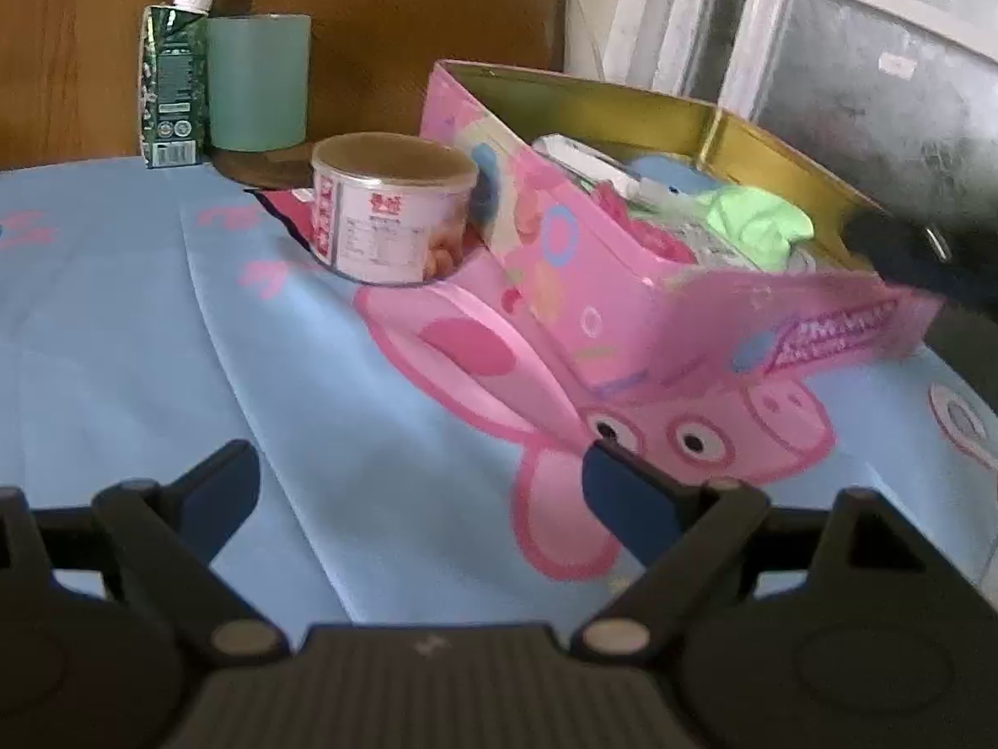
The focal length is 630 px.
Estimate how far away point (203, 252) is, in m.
0.304
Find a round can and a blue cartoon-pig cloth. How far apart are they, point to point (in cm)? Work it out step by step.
Round can: at (389, 209), depth: about 28.5 cm
Blue cartoon-pig cloth: at (94, 331), depth: about 23.8 cm
Offset across the image: about 13.5 cm
Depth offset = 28.5 - 23.8 = 4.7 cm
Straight-line distance = sqrt(offset across the image^2 + depth offset^2) = sqrt(13.5^2 + 4.7^2) = 14.3 cm
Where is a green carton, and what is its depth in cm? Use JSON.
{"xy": [174, 87], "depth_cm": 39.6}
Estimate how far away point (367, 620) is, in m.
0.157
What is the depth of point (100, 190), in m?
0.356
